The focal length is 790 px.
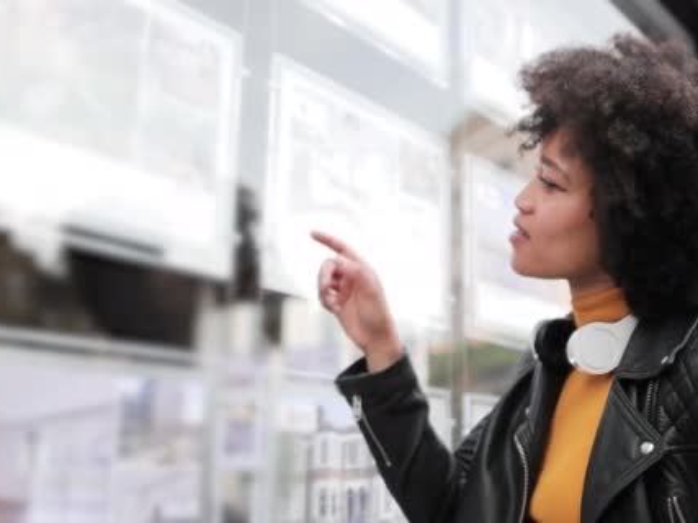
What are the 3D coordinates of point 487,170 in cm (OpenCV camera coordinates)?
(25, -16, 142)

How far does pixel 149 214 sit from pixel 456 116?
0.72 m

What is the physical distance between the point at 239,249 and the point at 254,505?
0.93ft

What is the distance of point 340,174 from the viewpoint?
1.10 m

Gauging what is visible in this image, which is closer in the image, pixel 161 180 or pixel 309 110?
pixel 161 180

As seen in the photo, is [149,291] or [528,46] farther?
[528,46]

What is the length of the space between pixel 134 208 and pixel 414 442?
0.39 metres

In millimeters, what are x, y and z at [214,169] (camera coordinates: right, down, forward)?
(-148, -102, 882)

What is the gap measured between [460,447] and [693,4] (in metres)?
1.61

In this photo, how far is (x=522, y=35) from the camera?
1579 mm

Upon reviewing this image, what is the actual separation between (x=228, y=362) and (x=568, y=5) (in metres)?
1.27

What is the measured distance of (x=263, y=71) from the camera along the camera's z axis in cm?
97

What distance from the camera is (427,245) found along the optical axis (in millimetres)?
1256

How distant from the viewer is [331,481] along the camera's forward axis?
103 cm

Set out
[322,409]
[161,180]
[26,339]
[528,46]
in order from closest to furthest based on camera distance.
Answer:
[26,339] → [161,180] → [322,409] → [528,46]

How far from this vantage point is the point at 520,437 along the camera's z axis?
2.80 feet

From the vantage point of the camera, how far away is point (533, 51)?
1.61 m

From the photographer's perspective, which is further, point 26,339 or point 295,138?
point 295,138

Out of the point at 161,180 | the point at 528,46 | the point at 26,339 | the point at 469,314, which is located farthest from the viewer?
the point at 528,46

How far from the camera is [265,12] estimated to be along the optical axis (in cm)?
98

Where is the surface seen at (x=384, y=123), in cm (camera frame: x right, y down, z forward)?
(5, -21, 119)

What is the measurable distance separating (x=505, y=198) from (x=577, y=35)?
53cm

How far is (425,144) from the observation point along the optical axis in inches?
50.5
